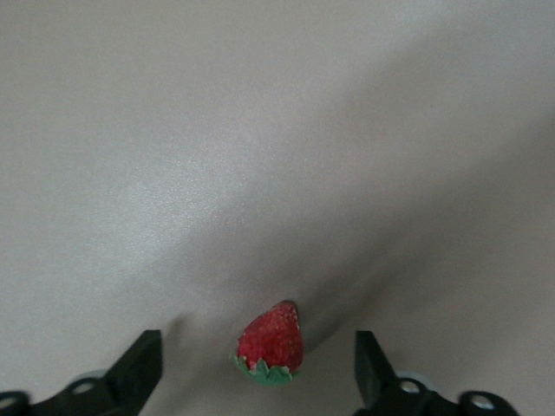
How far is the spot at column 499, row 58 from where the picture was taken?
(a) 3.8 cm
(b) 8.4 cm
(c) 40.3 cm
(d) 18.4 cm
d
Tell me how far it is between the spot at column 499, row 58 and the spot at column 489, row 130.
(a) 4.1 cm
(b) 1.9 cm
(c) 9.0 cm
a
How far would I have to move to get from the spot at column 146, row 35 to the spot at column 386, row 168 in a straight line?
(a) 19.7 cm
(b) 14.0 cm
b
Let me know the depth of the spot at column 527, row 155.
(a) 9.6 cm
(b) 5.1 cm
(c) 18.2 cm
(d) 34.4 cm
c
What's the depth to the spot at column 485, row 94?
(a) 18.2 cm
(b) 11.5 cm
a
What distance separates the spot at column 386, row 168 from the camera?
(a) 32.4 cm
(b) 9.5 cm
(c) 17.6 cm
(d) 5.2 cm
c
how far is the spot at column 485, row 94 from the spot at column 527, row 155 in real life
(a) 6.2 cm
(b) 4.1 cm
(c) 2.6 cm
b
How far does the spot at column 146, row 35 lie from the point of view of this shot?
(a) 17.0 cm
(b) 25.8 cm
a
